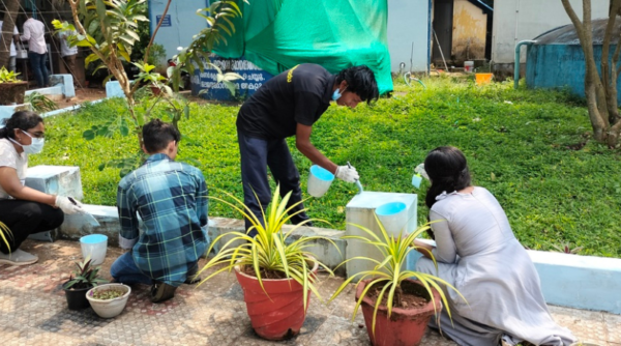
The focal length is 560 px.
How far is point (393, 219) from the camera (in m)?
3.521
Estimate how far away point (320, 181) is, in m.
4.068
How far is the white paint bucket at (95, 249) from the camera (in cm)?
399.0
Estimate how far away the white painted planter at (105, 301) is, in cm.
336.0
